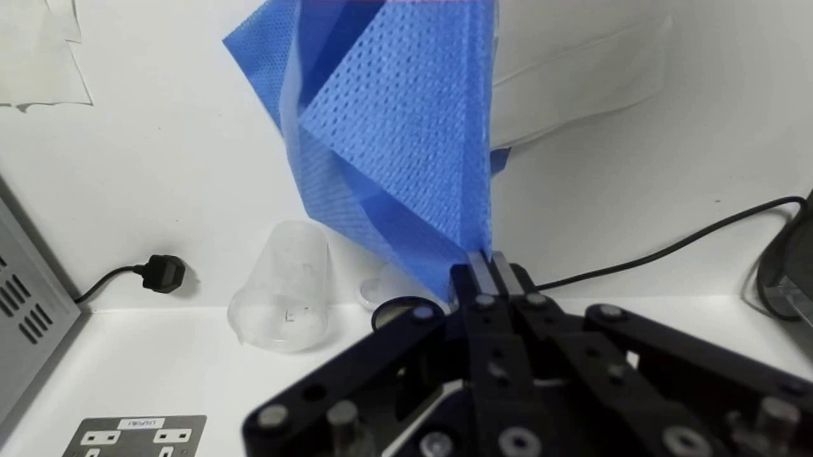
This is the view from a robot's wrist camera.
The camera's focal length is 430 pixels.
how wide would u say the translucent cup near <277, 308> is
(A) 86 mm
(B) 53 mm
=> A
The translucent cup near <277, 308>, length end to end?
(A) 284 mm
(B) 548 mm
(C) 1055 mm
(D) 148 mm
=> D
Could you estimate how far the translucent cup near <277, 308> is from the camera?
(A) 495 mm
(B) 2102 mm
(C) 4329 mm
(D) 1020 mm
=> A
